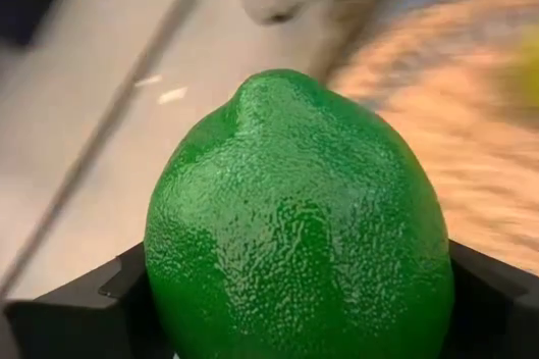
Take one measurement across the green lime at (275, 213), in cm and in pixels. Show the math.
Real size: about 6.2 cm
Opposite edges: (148, 213), (441, 213)
Apparent size = 441 - 148 = 293 px
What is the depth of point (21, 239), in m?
1.603
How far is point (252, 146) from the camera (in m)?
0.065
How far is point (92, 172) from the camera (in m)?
1.526
